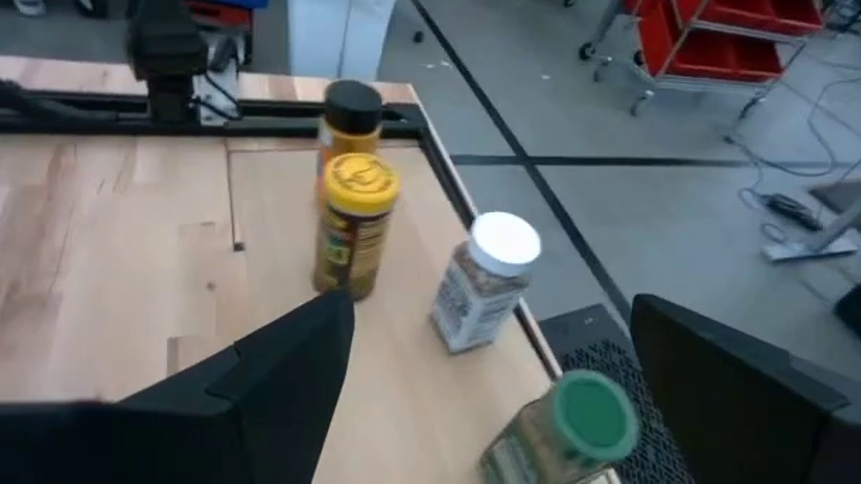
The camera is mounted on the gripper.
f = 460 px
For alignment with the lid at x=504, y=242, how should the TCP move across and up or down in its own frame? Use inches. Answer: The gripper should go 0.8 in right and 2.0 in down.
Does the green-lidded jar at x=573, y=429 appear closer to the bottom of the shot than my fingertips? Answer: Yep.
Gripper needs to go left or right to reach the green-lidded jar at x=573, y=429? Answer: Right, no doubt.
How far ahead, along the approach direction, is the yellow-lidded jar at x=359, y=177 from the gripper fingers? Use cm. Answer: 18.5 cm from the fingertips.
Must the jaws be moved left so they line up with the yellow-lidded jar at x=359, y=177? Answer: Yep
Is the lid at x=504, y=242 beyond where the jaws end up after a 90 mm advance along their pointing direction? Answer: Yep
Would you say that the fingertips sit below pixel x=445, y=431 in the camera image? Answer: Nope.
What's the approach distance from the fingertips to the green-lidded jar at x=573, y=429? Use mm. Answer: Approximately 68 mm.
